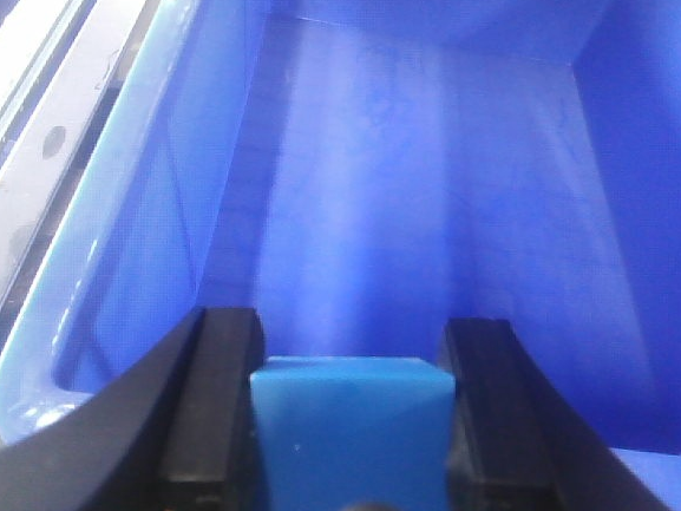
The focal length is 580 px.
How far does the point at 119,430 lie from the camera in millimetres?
75

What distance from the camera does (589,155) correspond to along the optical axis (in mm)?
509

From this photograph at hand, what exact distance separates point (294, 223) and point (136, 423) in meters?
0.35

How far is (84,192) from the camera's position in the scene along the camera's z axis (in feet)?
0.68

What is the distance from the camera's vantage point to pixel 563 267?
43.7cm

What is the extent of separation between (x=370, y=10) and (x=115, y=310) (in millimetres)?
420

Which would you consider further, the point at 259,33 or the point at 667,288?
the point at 259,33

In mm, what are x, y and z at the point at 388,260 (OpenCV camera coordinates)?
(35, 3, 416)

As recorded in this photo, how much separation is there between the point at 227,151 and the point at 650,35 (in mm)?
338

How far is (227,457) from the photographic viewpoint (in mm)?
78

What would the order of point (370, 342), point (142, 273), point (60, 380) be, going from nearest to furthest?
point (60, 380)
point (142, 273)
point (370, 342)

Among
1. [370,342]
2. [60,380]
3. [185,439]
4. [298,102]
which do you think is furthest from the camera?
[298,102]

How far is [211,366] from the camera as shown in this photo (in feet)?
0.32

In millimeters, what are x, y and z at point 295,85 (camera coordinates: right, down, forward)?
(-39, -149, 503)

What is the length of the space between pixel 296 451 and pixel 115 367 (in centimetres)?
15.2

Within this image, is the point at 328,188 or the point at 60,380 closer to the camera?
the point at 60,380

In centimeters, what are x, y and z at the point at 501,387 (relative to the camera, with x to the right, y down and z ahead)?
(2.5, 2.0, 9.2)

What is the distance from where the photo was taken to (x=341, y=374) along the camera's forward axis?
9.7 centimetres

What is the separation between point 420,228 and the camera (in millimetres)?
437

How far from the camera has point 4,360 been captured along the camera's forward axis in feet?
0.56

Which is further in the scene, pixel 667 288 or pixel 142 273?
pixel 667 288

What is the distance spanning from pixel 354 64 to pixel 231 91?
0.534 ft

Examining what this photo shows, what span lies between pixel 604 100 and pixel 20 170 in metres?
0.46
